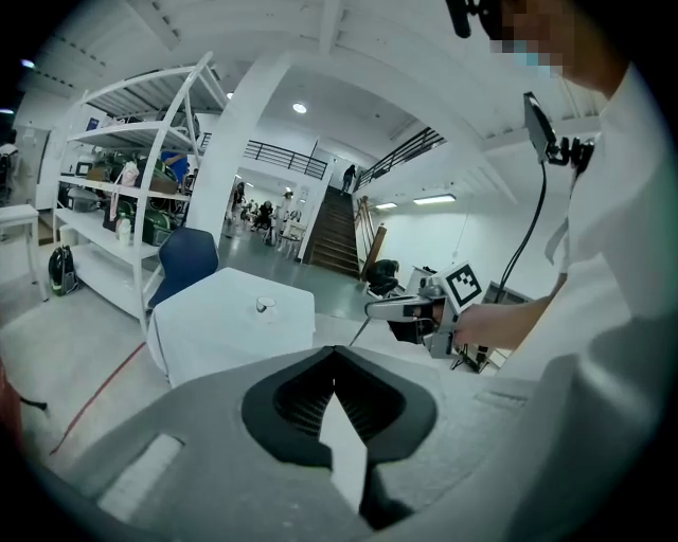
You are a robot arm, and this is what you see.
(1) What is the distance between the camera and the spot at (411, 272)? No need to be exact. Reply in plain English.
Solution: The spot at (411, 272) has a depth from the camera of 3.8 m.
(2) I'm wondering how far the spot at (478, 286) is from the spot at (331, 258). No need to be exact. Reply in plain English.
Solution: The spot at (331, 258) and the spot at (478, 286) are 3.5 m apart.
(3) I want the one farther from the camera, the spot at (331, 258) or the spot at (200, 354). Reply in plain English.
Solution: From the camera's viewpoint, the farther of the spot at (331, 258) and the spot at (200, 354) is the spot at (331, 258).
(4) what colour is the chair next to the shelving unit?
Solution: dark blue
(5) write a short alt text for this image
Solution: Fisheye gripper view of a white indoor workspace with a cloth-covered table, metal shelves, a staircase and a person on the right holding another gripper device.
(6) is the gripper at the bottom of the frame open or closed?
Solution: partly open, tips close together
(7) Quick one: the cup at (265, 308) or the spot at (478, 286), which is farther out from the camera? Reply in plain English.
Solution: Ranking the spot at (478, 286) and the cup at (265, 308) by depth, the farther comes out as the cup at (265, 308).
